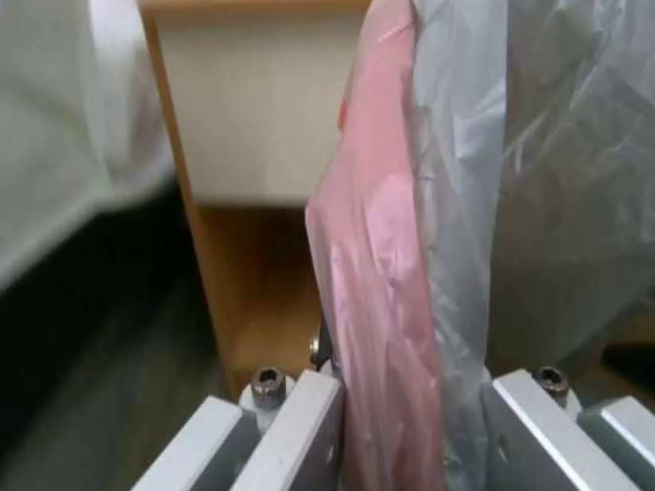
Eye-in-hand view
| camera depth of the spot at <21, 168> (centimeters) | 28 |
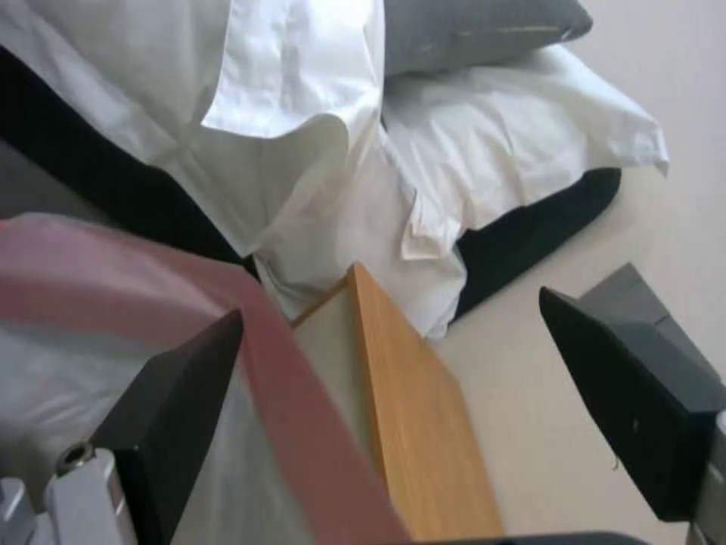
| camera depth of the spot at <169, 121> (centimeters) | 37 |
